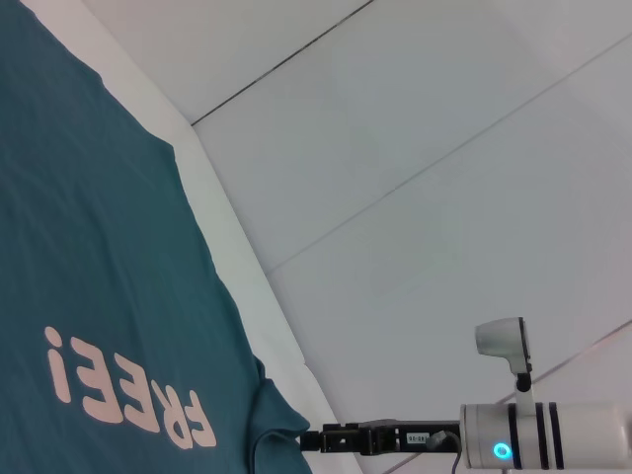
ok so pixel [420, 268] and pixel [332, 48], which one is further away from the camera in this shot Pixel [332, 48] is the more distant one.
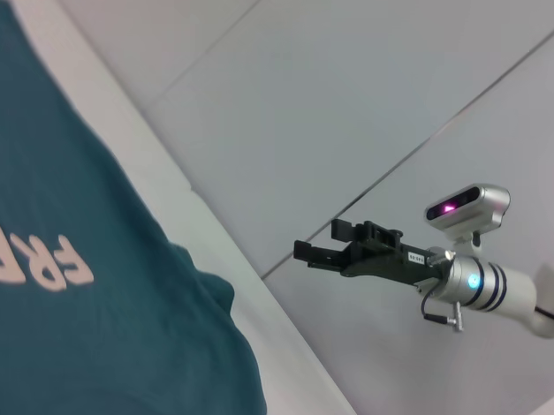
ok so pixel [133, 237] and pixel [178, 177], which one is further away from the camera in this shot Pixel [178, 177] is the more distant one.
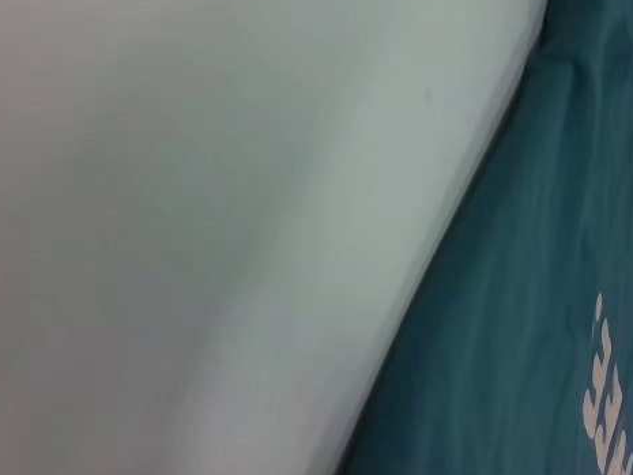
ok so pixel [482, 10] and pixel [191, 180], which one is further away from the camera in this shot Pixel [482, 10] is the more distant one.
